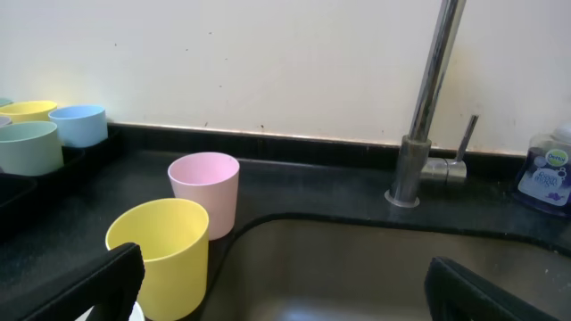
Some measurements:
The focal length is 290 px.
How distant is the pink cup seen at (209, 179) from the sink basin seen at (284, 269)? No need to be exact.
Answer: 148 mm
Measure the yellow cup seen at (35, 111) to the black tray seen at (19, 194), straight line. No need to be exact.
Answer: 233 mm
